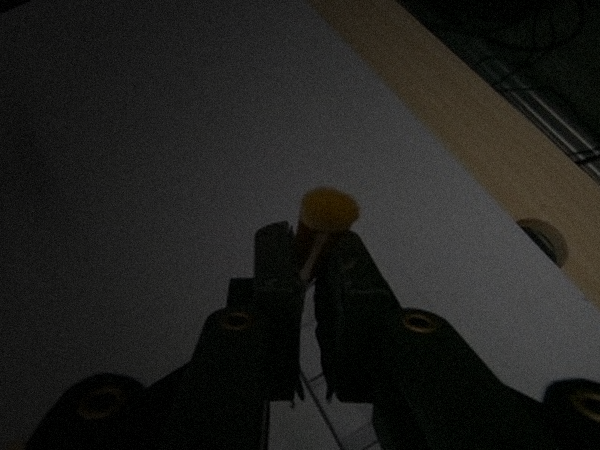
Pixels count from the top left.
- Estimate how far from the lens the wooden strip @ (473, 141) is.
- 40.8 centimeters
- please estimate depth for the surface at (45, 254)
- 34.6 centimeters
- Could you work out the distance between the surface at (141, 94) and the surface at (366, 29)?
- 26.4 centimeters
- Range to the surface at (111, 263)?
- 34.0 centimeters
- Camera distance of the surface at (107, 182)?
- 37.4 centimeters
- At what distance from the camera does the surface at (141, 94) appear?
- 41.6 centimeters
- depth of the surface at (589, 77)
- 130.2 centimeters
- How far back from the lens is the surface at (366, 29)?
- 47.4 centimeters
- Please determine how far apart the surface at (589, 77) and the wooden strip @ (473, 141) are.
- 119.2 centimeters
